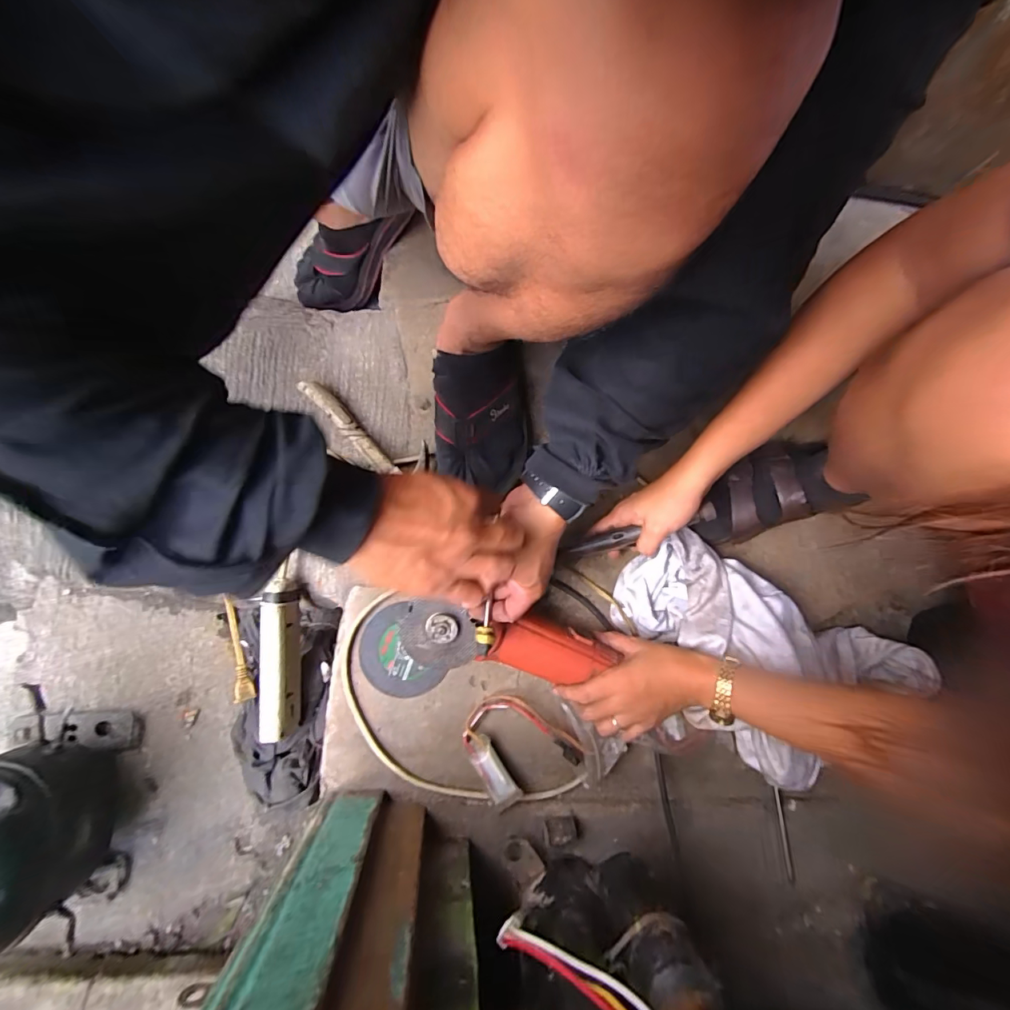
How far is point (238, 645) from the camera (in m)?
0.543
